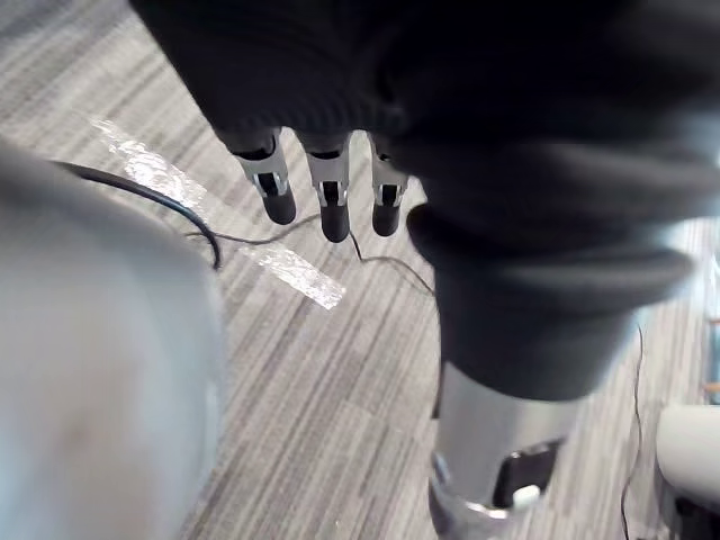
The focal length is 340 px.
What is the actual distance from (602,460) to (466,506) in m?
1.18

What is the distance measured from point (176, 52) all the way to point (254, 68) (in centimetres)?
2.1

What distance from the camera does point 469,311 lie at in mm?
70

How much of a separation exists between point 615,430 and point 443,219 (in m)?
1.29

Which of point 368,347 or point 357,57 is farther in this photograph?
point 368,347

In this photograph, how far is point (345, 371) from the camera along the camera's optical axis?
0.65 metres

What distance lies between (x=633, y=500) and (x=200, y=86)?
1484 mm

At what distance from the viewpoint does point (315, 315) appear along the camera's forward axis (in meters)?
0.64

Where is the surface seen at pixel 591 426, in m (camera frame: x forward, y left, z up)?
(0.970, -0.632, -0.418)

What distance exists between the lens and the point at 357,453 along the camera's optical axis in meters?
0.64

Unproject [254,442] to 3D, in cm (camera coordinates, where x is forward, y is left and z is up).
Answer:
(55.6, 18.8, -26.5)

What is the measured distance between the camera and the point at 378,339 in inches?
27.23

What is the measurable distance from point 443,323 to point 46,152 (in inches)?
24.59

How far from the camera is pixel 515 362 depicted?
2.63 inches

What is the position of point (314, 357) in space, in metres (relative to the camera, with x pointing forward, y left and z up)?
(0.624, 0.102, -0.141)

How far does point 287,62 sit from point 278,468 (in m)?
0.62

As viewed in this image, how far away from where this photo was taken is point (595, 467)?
97.2 centimetres

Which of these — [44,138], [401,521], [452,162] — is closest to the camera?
[452,162]

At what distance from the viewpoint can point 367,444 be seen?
656 mm

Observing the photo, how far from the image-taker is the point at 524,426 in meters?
0.07

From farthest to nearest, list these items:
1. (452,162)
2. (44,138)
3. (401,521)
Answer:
(401,521) > (44,138) > (452,162)

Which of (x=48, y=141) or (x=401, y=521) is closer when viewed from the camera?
(x=48, y=141)
